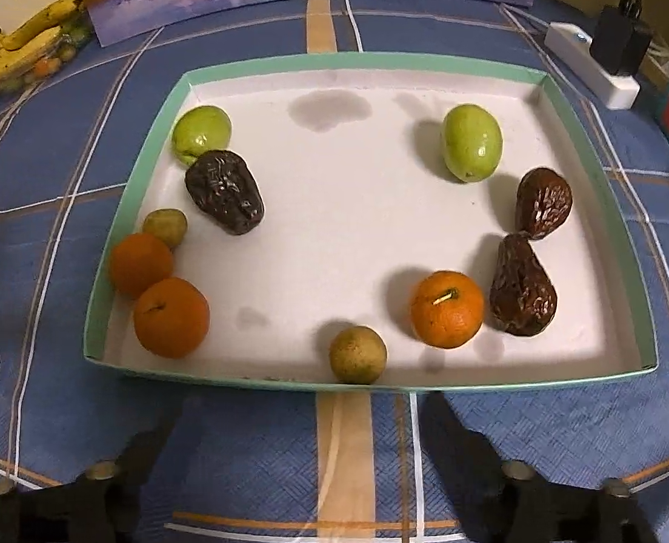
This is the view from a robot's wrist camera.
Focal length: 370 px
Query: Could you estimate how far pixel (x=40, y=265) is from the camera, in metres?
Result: Around 0.214 metres.
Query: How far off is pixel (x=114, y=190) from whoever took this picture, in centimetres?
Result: The depth is 23.9 centimetres.
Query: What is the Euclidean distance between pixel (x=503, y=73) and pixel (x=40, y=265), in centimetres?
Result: Around 38.3 centimetres, point to point.
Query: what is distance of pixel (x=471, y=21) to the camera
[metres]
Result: The camera is 0.326 metres from pixel (x=471, y=21).
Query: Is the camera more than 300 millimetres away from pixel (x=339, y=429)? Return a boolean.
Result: false
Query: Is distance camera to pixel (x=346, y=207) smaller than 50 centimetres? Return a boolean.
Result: true
